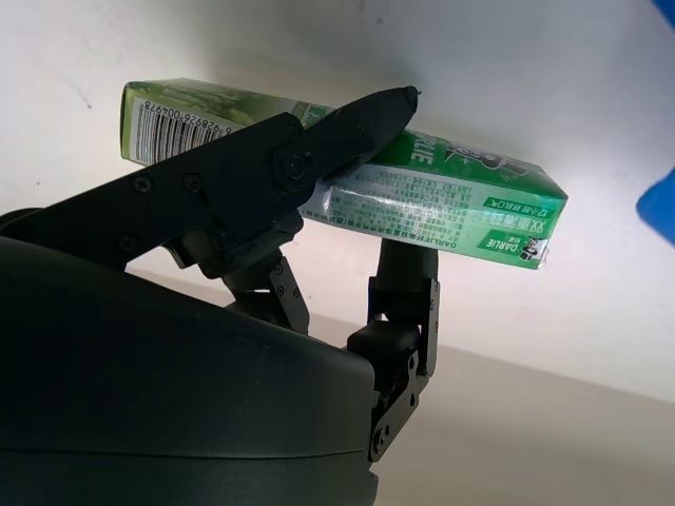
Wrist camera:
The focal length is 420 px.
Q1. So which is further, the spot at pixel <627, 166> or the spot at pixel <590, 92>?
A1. The spot at pixel <627, 166>.

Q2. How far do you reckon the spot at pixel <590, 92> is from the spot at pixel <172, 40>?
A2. 6.2in.

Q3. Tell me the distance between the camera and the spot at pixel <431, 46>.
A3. 5.6in.

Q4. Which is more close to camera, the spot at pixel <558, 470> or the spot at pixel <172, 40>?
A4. The spot at pixel <172, 40>.

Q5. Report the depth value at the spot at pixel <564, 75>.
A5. 5.6in.

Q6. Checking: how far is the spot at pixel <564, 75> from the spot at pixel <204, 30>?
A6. 5.2in.

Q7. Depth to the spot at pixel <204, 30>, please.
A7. 6.0in.

